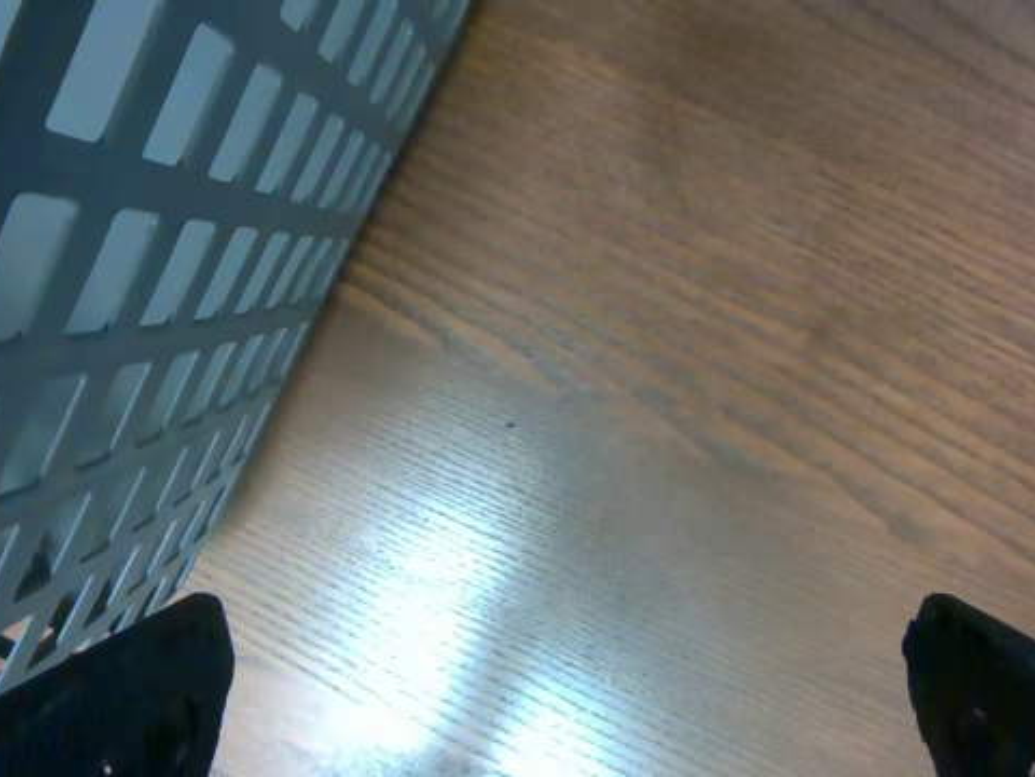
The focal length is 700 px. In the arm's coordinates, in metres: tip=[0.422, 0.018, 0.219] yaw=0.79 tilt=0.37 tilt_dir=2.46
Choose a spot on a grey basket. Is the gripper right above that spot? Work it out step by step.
Grey basket: at (132, 150)
Going straight down, the gripper lands at: (578, 420)
Error right in the image ≈ -0.077 m
Error up in the image ≈ 0.073 m
Image right, in the arm's axes = (cos(yaw), sin(yaw)) = (cos(0.79), sin(0.79)) = (0.704, 0.710)
Image up, in the arm's axes = (-sin(yaw), cos(yaw)) = (-0.710, 0.704)
Move = error right × image right + error up × image up = -0.077 × (0.704, 0.710) + 0.073 × (-0.710, 0.704) = (-0.106, -0.003) m
Target = tip + move = (0.422, 0.018) + (-0.106, -0.003) = (0.316, 0.015) m
Distance to move = √((-0.106)² + (-0.003)²) = 0.106 m
Lined up (within 0.02 m)? 0.106 ≥ 0.02, so no
